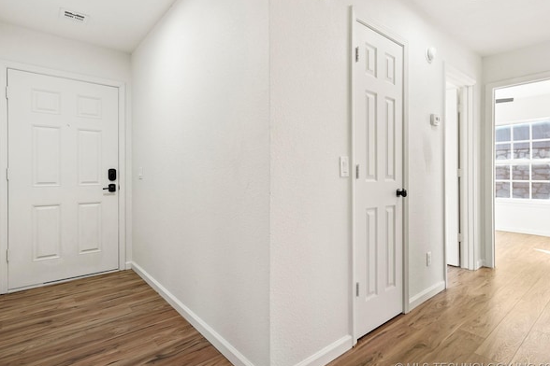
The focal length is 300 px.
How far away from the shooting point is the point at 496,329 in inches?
83.7

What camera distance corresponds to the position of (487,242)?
3536 mm

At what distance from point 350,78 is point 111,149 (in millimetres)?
2703

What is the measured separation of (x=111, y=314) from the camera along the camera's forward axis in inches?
91.0

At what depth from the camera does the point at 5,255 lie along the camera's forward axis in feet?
8.76

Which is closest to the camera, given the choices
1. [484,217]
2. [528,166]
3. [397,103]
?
[397,103]

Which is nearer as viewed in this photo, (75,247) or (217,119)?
(217,119)

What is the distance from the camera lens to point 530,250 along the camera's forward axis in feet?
14.2

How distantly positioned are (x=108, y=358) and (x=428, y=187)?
107 inches

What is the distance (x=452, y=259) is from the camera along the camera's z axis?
11.9 feet

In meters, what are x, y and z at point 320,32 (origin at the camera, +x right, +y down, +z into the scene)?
(0.25, -0.85, 1.66)

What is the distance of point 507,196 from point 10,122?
25.6 ft

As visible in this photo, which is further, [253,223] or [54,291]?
[54,291]

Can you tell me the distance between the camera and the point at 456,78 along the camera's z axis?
3175mm

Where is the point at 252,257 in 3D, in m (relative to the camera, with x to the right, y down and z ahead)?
(-0.12, 0.39, 1.57)

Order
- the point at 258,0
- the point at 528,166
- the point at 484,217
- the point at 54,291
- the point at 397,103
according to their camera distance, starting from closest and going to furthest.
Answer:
the point at 258,0 → the point at 397,103 → the point at 54,291 → the point at 484,217 → the point at 528,166

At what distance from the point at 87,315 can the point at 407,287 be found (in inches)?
99.1

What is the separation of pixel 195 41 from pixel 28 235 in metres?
2.48

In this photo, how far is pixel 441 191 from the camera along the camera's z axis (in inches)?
111

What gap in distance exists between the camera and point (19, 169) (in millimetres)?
2736

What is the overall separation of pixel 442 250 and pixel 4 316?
3.78m

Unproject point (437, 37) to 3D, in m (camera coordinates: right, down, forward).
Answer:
(1.51, -1.36, 2.79)
